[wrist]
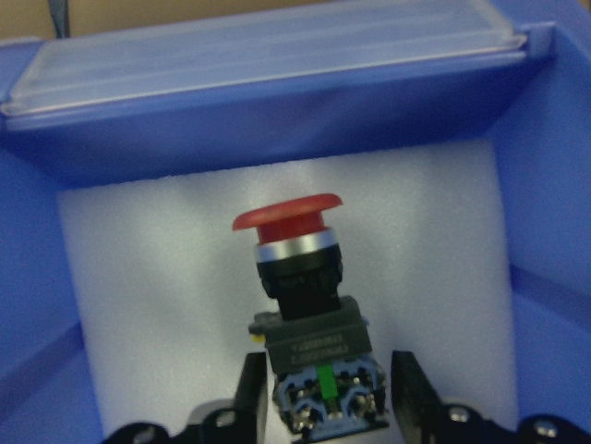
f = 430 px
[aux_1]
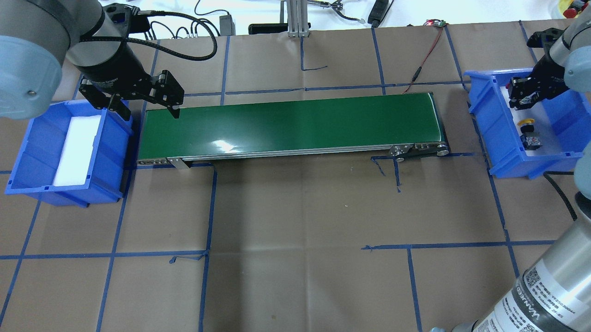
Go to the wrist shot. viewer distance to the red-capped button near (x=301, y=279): 14.2 cm
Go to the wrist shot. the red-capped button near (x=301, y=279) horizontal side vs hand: left
